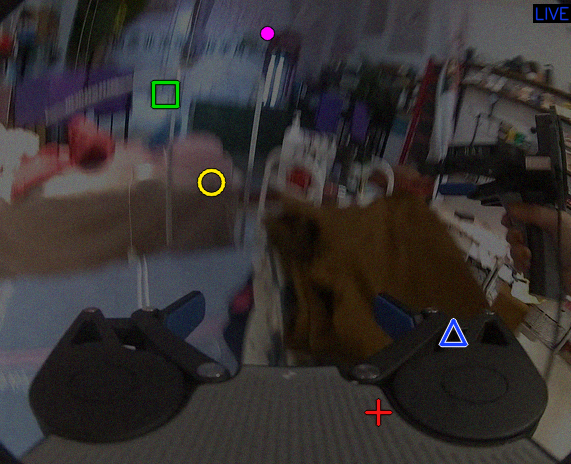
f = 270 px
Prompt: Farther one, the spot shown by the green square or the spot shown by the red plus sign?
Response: the spot shown by the green square

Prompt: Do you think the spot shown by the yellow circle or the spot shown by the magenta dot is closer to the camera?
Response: the spot shown by the yellow circle

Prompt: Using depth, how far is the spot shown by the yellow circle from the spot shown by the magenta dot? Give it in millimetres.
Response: 3069 mm

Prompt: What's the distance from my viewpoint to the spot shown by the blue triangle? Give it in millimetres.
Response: 77 mm

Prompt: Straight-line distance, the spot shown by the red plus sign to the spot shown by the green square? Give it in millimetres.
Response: 3092 mm

